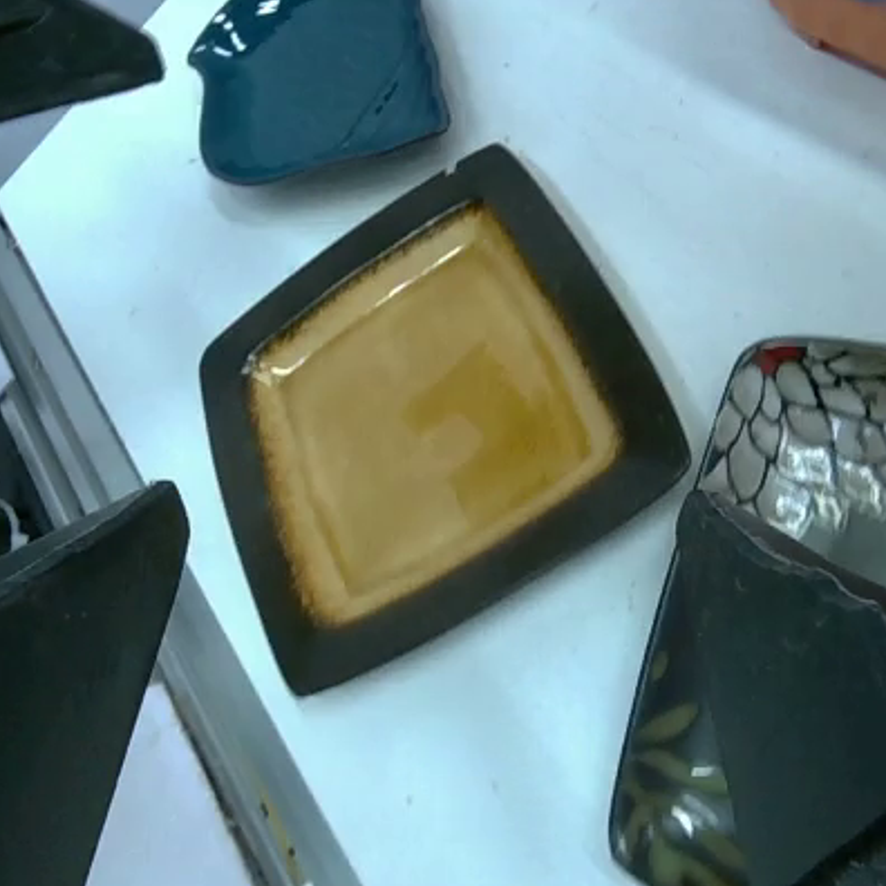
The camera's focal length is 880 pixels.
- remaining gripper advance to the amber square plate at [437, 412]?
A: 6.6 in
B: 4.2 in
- A
